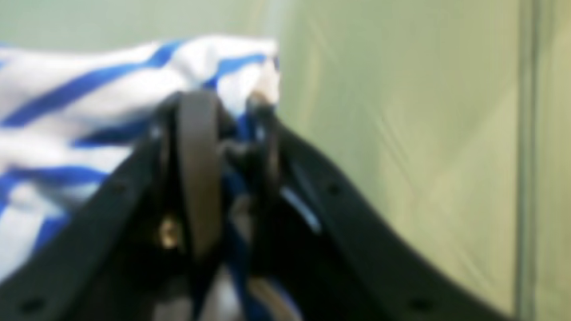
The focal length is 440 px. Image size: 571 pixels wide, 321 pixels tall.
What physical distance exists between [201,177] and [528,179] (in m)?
0.178

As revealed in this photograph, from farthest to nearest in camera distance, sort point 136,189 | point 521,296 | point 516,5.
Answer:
point 516,5
point 521,296
point 136,189

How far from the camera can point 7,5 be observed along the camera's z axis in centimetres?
21.7

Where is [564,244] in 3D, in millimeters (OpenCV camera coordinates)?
(121, 37, 210)

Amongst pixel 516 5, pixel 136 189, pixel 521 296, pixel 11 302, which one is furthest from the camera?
pixel 516 5

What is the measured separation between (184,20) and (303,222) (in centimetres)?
17.8

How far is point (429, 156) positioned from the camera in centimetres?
21.7

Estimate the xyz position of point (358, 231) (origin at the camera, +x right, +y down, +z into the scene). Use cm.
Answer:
(1.2, 1.2, 7.4)

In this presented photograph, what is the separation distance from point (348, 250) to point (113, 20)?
20.3 centimetres

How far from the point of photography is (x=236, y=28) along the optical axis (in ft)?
0.755

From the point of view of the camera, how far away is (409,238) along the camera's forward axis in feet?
0.662

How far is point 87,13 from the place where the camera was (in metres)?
0.222

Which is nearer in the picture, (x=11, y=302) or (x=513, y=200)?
(x=11, y=302)

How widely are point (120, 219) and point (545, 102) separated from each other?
0.754 ft

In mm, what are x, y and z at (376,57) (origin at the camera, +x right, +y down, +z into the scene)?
(46, -53, 234)

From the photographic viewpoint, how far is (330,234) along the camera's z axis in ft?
0.241

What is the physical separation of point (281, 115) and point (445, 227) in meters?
0.090

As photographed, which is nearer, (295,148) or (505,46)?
(295,148)

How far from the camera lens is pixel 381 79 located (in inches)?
9.03

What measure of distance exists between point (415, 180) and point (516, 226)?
0.155 feet

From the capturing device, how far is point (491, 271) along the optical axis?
0.661ft

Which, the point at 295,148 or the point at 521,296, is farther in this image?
the point at 521,296

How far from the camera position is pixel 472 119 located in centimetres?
22.7
